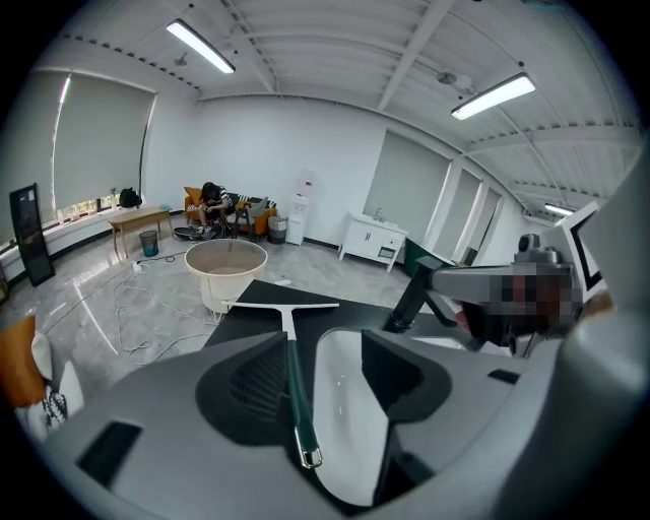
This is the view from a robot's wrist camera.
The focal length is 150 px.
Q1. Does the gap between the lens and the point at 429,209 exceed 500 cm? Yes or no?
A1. No.

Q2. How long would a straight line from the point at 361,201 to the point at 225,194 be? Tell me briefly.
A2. Roughly 233 cm in a straight line.

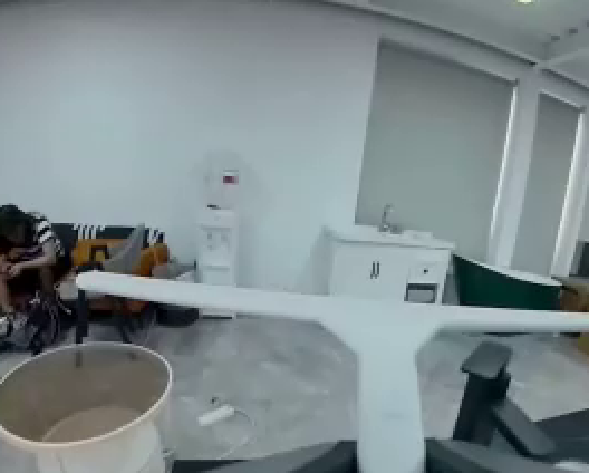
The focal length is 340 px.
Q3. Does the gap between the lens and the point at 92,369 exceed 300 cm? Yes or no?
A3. No.

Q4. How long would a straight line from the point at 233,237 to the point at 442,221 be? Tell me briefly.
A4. Roughly 199 cm in a straight line.

